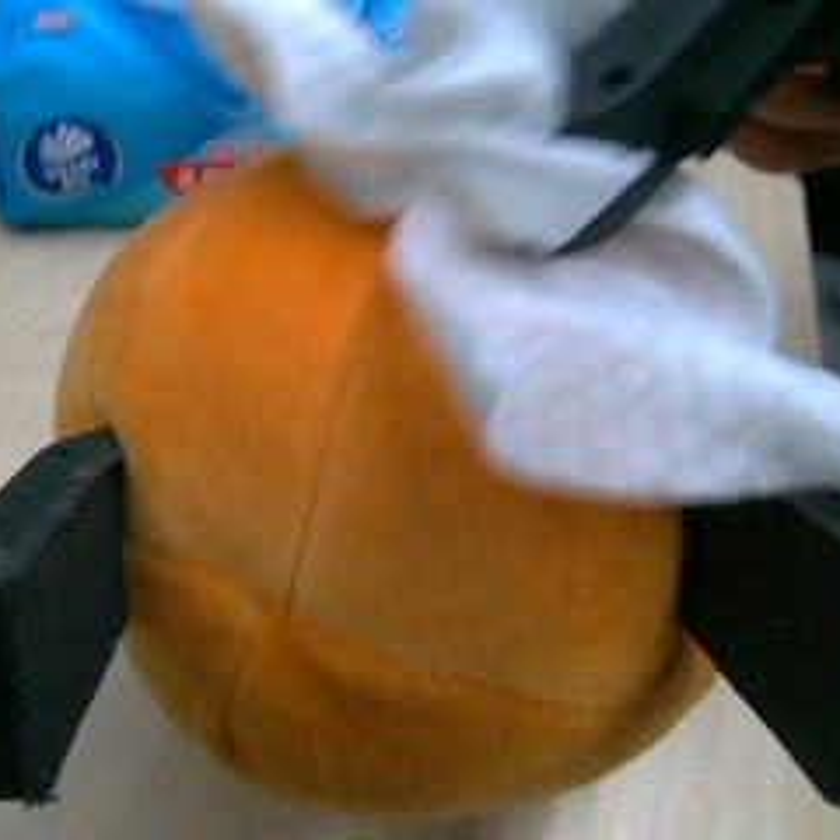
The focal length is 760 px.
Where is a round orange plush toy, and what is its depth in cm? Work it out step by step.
Location: (407, 638)
Edge pixels: (92, 295), (593, 778)
Size in pixels = sqrt((593 - 92)^2 + (778 - 295)^2) = 696 px
Real size: about 8.3 cm
Depth = focal length * real size / size in pixels = 760 * 8.3 / 696 = 9.1 cm
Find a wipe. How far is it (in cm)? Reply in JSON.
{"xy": [628, 390], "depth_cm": 8.1}
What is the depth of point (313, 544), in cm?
7.9
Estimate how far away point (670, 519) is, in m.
0.085
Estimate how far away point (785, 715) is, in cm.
7.6
